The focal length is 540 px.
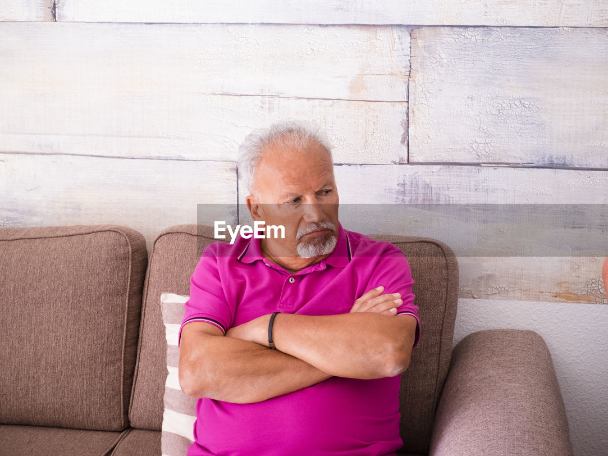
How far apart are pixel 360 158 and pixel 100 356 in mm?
1052

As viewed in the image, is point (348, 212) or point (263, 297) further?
point (348, 212)

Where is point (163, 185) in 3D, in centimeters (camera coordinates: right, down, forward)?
(-51, -15, 194)

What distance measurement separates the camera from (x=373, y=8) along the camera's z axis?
178 cm

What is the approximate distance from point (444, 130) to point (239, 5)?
81 centimetres

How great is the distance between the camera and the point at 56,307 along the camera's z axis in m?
1.68

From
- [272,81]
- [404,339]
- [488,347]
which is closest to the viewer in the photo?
[404,339]

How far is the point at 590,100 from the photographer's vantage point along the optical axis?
171 cm

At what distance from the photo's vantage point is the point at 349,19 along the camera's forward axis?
5.88 ft

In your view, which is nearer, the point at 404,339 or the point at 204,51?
the point at 404,339

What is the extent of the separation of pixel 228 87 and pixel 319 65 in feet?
1.07

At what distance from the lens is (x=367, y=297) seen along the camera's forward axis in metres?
1.34

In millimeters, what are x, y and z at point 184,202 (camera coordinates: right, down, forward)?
(-430, -92, 1940)

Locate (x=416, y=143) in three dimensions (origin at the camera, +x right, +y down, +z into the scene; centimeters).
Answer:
(38, -28, 181)

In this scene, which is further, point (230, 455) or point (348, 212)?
point (348, 212)

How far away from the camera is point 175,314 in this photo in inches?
62.2

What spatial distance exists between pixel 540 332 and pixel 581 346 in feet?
0.45

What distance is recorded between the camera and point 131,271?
1711mm

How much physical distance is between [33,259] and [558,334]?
173 centimetres

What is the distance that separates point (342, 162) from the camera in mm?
1850

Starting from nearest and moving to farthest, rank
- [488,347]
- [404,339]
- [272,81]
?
[404,339], [488,347], [272,81]

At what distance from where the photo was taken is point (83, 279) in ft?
5.50

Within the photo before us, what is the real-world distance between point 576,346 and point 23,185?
79.8 inches
